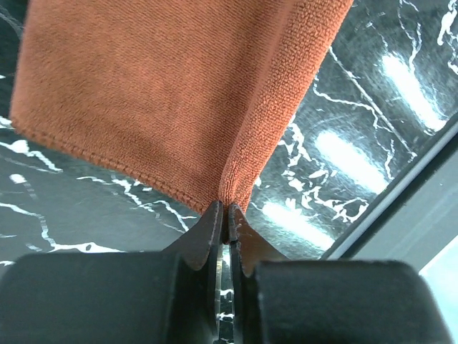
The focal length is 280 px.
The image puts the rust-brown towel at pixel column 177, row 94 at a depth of 15.2cm.
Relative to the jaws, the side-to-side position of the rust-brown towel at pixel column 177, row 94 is 2.7cm to the left.
